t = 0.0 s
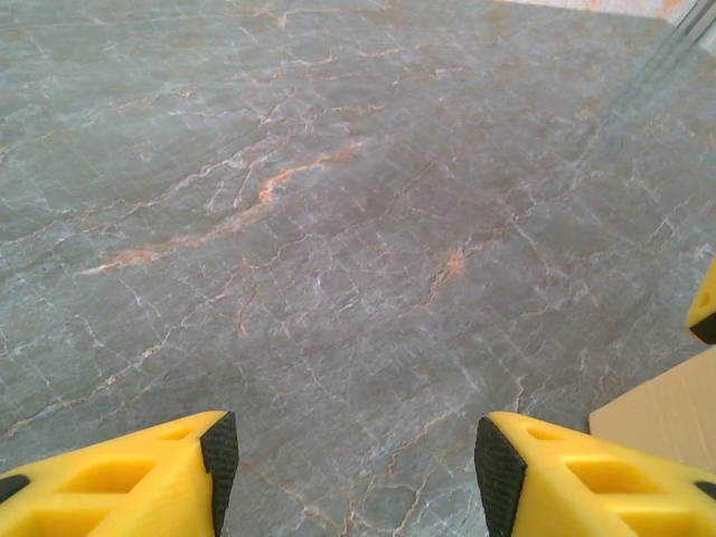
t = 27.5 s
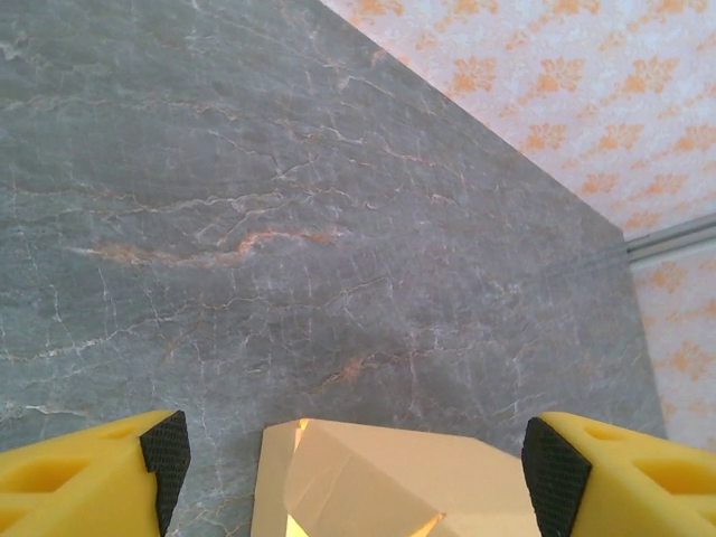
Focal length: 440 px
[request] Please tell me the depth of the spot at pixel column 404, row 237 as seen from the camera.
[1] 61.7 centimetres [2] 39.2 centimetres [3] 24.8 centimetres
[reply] [2]
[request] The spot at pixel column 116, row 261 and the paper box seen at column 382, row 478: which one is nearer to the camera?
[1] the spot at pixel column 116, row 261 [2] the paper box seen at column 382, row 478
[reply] [2]
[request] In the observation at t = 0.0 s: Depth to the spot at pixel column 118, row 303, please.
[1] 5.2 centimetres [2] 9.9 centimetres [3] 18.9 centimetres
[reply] [3]
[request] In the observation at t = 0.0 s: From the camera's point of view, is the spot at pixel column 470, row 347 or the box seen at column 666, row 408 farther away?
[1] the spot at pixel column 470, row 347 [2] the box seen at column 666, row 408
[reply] [1]
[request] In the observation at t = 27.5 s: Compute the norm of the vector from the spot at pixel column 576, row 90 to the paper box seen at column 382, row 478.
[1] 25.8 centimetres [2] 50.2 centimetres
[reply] [2]
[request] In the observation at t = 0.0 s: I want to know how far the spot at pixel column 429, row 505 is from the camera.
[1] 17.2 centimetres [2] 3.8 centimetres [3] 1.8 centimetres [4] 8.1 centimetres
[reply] [1]
